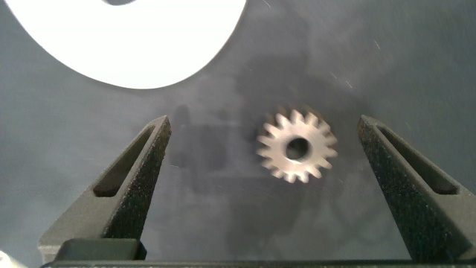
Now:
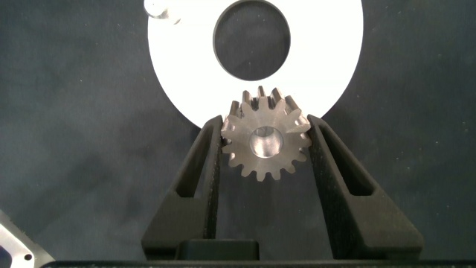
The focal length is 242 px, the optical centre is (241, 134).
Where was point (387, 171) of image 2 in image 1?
[321, 93]
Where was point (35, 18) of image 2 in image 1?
out of view
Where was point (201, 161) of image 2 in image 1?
on the gripper
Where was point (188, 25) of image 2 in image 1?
out of view
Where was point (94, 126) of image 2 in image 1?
out of view
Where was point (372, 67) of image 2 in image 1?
out of view
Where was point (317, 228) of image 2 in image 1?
[258, 178]
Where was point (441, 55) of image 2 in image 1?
out of view
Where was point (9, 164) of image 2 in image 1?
out of view
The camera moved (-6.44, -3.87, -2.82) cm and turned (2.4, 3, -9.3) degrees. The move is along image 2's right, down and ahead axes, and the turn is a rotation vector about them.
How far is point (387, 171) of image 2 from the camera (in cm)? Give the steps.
In image 1: (321, 93)
Lens distortion: small
With the camera's turn undone = (321, 93) rotated by (-2.4, -3, 9.3) degrees = (311, 116)
Disparity in x = 311 - 387 = -76 px
Pixels from centre = 311 - 241 = 70 px
Depth = (focal length * move right - pixels from centre * move ahead) / disparity = (242 * (-6.44) - 70 * (-2.82)) / (-76) = (-1558.48 - (-197.4)) / (-76) = -1361.08 / (-76) = 17.9 cm
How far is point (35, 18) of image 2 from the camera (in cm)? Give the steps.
In image 1: out of view, so can't triangulate
Depth by eye ~ 17.5 cm
